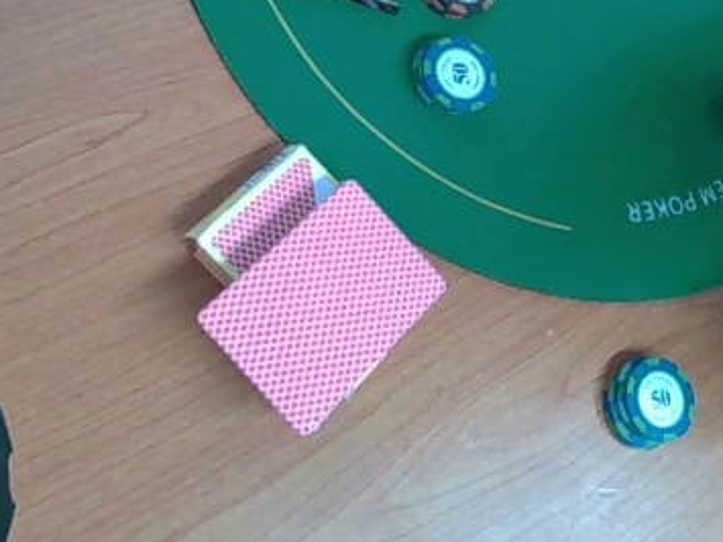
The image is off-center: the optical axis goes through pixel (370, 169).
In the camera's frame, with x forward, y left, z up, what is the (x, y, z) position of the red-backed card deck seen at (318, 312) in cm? (32.4, 2.1, -5.8)
